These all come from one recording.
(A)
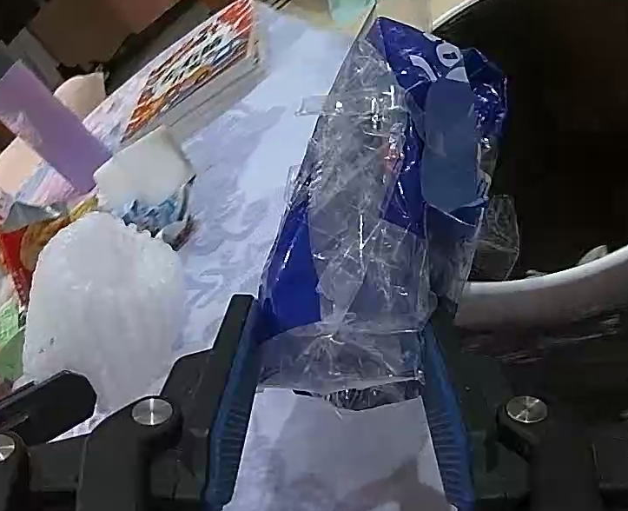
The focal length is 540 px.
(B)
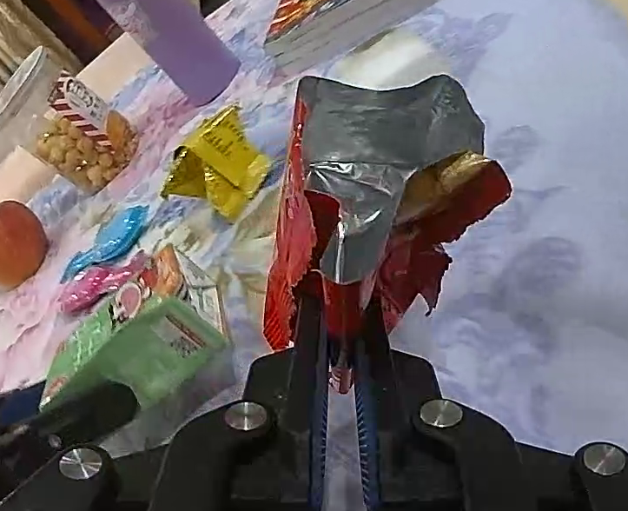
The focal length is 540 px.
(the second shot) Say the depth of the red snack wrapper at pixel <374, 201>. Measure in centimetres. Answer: Around 9.9cm.
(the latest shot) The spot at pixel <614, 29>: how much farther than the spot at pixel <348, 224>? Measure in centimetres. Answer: Around 10.1cm.
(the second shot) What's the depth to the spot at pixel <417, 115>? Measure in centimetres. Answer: Around 11.0cm.
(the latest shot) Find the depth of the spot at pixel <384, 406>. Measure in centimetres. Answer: Around 8.6cm.
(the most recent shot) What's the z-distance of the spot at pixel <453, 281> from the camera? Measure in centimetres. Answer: Around 18.4cm.
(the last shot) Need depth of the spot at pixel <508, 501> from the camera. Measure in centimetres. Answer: Around 6.2cm.
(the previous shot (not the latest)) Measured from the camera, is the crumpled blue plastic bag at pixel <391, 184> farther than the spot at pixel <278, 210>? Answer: No.
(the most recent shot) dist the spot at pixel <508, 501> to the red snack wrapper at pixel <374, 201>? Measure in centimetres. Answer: Around 5.8cm.
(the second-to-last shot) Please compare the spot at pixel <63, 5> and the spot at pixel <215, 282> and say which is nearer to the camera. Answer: The spot at pixel <215, 282>.
